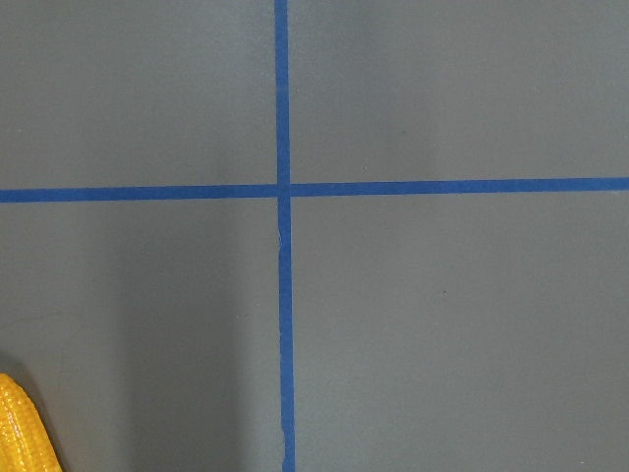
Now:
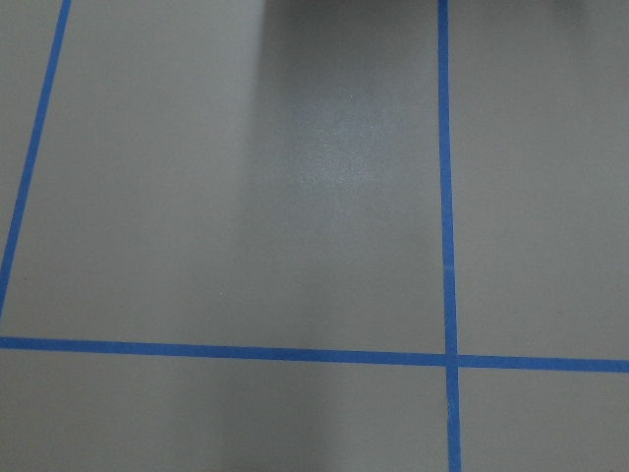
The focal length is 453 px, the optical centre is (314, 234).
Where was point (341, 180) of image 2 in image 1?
out of view
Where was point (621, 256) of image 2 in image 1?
[475, 67]
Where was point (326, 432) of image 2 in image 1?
[149, 271]
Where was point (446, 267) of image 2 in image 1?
[279, 88]
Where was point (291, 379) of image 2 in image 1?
[107, 219]
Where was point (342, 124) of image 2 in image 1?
out of view
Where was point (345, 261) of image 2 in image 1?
[163, 84]
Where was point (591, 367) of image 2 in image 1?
[431, 189]
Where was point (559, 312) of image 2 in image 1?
[402, 132]
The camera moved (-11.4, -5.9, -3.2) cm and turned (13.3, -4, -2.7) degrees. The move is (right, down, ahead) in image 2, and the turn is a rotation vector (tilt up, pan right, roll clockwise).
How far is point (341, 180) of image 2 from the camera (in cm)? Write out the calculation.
Same point in image 1: out of view, so can't triangulate
Depth by eye ≈ 42.1 cm
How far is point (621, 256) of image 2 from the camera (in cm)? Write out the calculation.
Same point in image 1: (475, 67)
Lens distortion: small
Without the rotation = (475, 67) rotated by (-13.3, 4, 2.7) degrees = (507, 184)
Disparity in x = 507 - 621 = -114 px
Pixels from centre = 507 - 314 = 193 px
Depth = (focal length · move right - pixels from centre · move ahead) / disparity = (453 · (-11.4) - 193 · (-3.2)) / (-114) = (-5164.2 - (-617.6)) / (-114) = -4546.6 / (-114) = 39.9 cm
